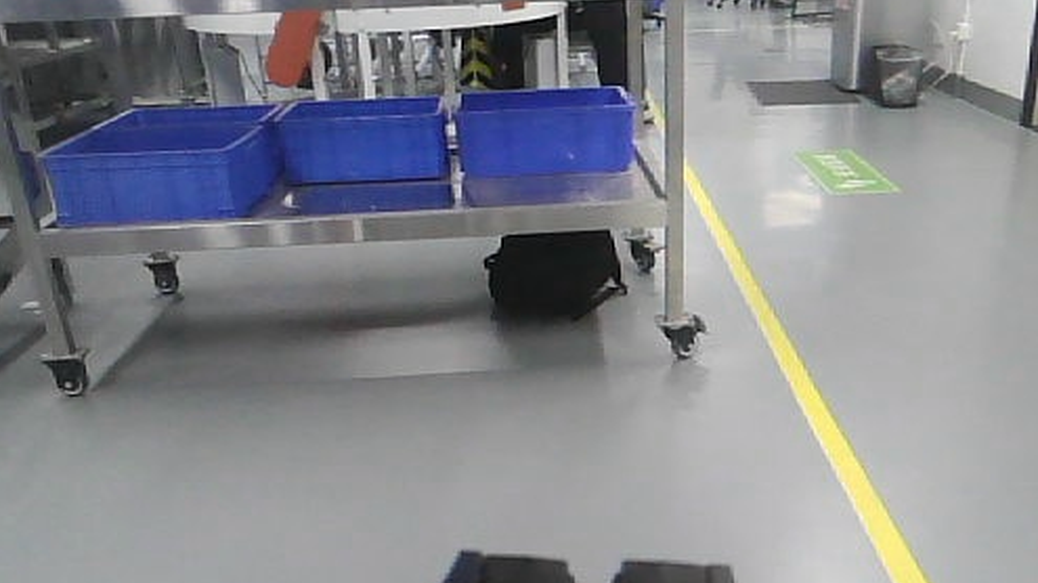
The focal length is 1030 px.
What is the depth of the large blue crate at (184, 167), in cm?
226.1
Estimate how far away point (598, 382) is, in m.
2.33
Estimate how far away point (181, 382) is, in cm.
239.0
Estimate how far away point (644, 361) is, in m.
2.43
